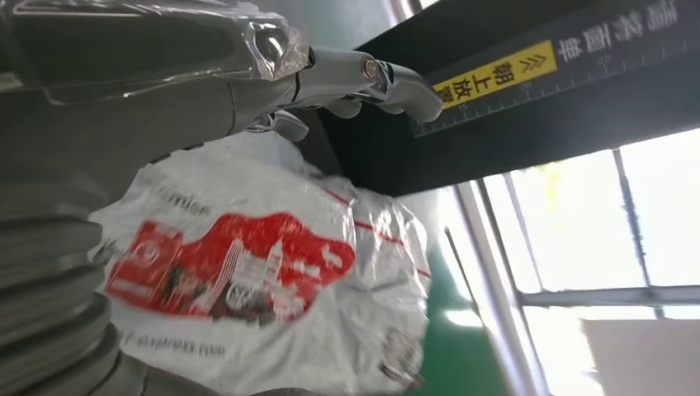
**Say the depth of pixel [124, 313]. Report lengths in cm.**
14.8

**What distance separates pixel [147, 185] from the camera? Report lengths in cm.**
15.1

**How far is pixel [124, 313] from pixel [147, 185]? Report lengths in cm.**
5.5

